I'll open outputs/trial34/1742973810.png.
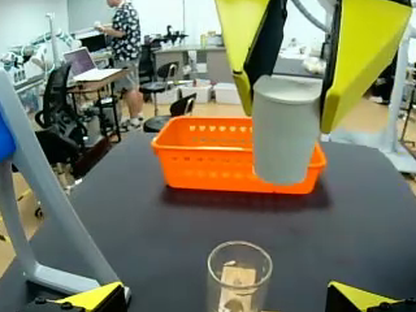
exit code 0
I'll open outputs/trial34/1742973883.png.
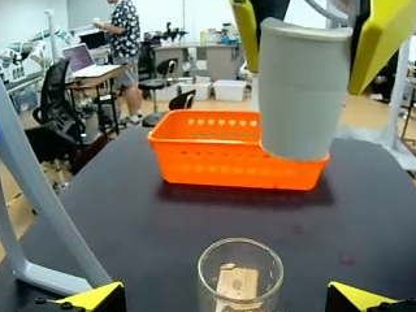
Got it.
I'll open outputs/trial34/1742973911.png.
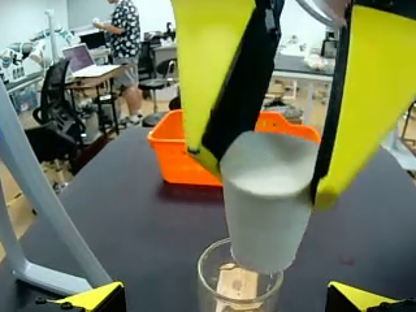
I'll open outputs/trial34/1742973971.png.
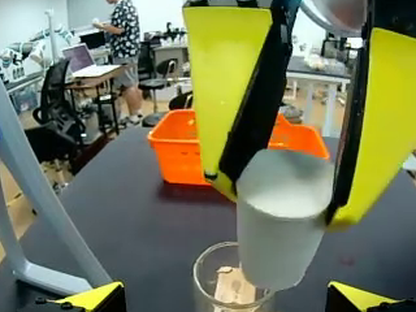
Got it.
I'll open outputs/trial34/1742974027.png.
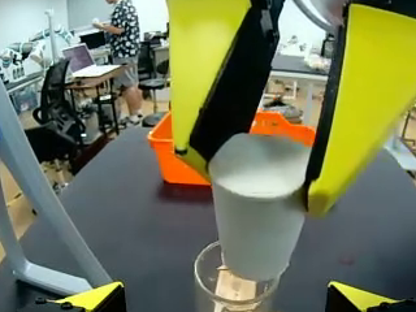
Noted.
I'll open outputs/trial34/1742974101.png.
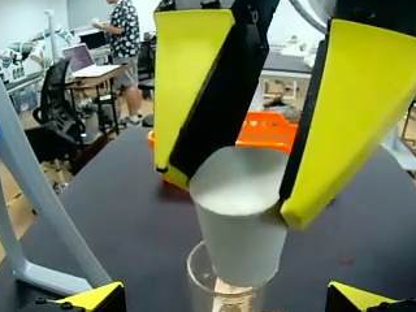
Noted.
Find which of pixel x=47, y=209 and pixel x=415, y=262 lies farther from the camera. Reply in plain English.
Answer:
Of pixel x=47, y=209 and pixel x=415, y=262, the more remote from the camera is pixel x=415, y=262.
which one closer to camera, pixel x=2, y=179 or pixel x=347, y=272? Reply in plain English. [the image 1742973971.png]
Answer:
Looking at pixel x=2, y=179 and pixel x=347, y=272, the camera sits closer to pixel x=347, y=272.
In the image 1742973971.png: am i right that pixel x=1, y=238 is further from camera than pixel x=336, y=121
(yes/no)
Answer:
No.
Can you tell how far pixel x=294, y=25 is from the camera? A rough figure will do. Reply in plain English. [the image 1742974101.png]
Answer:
The distance from the camera to pixel x=294, y=25 comes out to 444 cm.
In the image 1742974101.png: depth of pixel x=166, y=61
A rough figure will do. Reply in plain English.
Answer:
Pixel x=166, y=61 appears at a camera distance of 9 cm.
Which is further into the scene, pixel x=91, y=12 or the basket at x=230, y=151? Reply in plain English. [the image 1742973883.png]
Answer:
Between the basket at x=230, y=151 and pixel x=91, y=12, the one that lies farther from the camera is pixel x=91, y=12.
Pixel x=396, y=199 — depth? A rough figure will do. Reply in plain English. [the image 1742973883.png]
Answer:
From where the picture was taken, pixel x=396, y=199 is about 41 cm away.
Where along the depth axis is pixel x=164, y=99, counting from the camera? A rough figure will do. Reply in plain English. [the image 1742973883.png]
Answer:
The camera sees pixel x=164, y=99 at a depth of 370 cm.
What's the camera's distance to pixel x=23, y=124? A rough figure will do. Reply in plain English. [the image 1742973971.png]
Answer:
The camera depth at pixel x=23, y=124 is 349 cm.
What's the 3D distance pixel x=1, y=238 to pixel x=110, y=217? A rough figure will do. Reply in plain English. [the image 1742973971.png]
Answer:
Pixel x=110, y=217 lies at a distance from pixel x=1, y=238 of about 18 cm.
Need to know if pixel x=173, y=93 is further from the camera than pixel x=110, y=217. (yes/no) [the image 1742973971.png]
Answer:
Yes.
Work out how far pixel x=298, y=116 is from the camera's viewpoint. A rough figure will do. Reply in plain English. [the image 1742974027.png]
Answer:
The camera sees pixel x=298, y=116 at a depth of 215 cm.
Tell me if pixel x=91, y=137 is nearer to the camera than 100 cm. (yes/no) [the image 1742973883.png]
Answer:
No.
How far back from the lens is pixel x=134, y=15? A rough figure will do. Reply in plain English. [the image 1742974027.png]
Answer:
The z-distance from the camera to pixel x=134, y=15 is 238 cm.
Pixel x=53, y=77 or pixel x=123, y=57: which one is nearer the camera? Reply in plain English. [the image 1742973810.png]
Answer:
Of pixel x=53, y=77 and pixel x=123, y=57, the one in front from the camera's view is pixel x=53, y=77.
